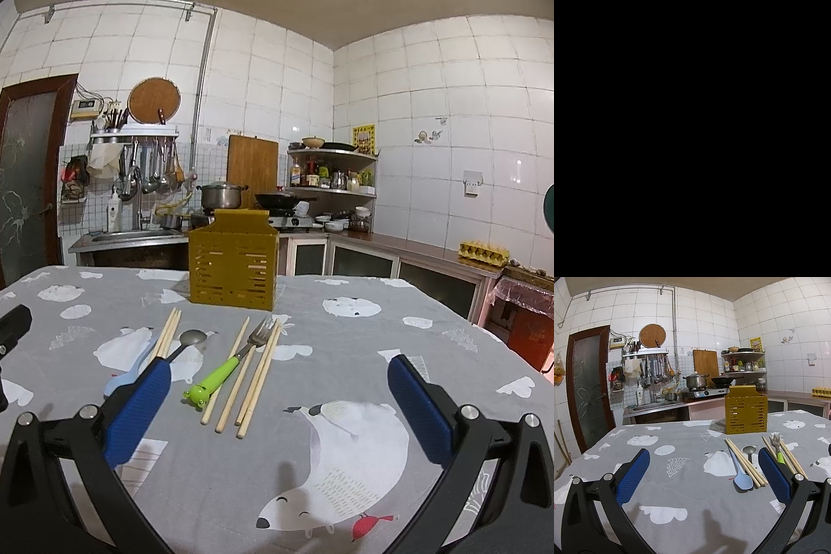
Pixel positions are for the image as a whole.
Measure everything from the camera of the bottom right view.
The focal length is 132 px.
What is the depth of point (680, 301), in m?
1.54
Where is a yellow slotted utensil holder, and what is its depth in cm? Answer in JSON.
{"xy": [746, 412], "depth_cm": 43.7}
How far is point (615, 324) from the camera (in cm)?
114.5
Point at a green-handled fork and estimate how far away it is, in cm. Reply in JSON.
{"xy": [776, 445], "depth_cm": 32.3}
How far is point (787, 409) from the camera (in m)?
1.28
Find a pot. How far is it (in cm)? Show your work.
Pixel: (695, 381)
Opposite edges: (686, 384), (706, 378)
Size in pixels = sqrt((706 - 686)**2 + (384 - 378)**2) = 21 px
Physical size ~ 24.7 cm
Depth = focal length * physical size / size in pixels = 132 * 24.7 / 21 = 155.3 cm
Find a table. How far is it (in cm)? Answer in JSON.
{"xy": [682, 490], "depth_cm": 21.0}
